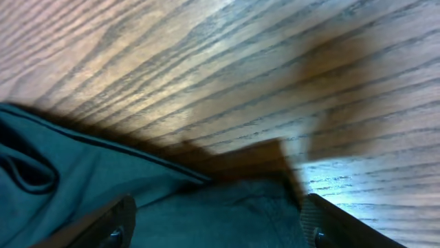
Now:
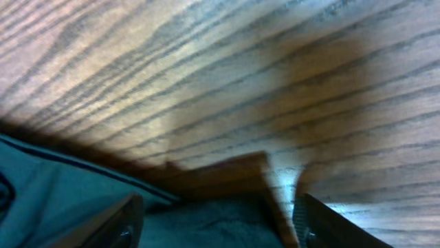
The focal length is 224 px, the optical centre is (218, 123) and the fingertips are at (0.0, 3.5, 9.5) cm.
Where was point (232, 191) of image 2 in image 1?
[257, 172]
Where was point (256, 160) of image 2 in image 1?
[280, 144]
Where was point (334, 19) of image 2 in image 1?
[352, 18]
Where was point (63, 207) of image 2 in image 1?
[103, 188]
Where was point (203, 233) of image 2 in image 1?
[233, 209]
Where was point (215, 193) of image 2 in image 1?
[242, 175]
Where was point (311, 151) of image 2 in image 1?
[329, 136]
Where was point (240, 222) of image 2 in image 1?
[266, 198]
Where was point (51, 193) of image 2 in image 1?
[93, 175]
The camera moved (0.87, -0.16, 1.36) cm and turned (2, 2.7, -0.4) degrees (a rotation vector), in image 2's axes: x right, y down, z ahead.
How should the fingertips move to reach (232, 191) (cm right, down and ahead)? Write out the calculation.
In image 1: (257, 172)
Lens distortion: small
Without the rotation = (257, 172) rotated by (-2, -2.7, 0.4) degrees = (246, 180)
Disparity in x = 246 - 232 = 14 px
Pixels from centre = 246 - 218 = 28 px
Depth = (focal length · move right - pixels from centre · move ahead) / disparity = (224 · 0.87 - 28 · 1.36) / 14 = (194.88 - 38.08) / 14 = 156.8 / 14 = 11.2 cm
Right of the camera = (x - centre x) · depth / focal length = (232 - 218) · 11.2 / 224 = 0.7 cm
Down from the camera = (y - centre y) · depth / focal length = (191 - 123) · 11.2 / 224 = 3.4 cm
From the fingertips = (right, down, depth) - fingertips = (0.7, 3.4, 11.2) - (0.0, 3.5, 9.5) = (0.7, -0.1, 1.7) cm
Between the fingers? no
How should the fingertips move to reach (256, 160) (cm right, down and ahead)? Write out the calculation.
In image 1: (280, 144)
Lens distortion: small
Without the rotation = (280, 144) rotated by (-2, -2.7, 0.4) degrees = (269, 152)
Disparity in x = 269 - 256 = 13 px
Pixels from centre = 269 - 218 = 51 px
Depth = (focal length · move right - pixels from centre · move ahead) / disparity = (224 · 0.87 - 51 · 1.36) / 13 = (194.88 - 69.36) / 13 = 125.52 / 13 = 9.7 cm
Right of the camera = (x - centre x) · depth / focal length = (256 - 218) · 9.7 / 224 = 1.6 cm
Down from the camera = (y - centre y) · depth / focal length = (160 - 123) · 9.7 / 224 = 1.6 cm
From the fingertips = (right, down, depth) - fingertips = (1.6, 1.6, 9.7) - (0.0, 3.5, 9.5) = (1.6, -1.9, 0.2) cm
Between the fingers? maybe
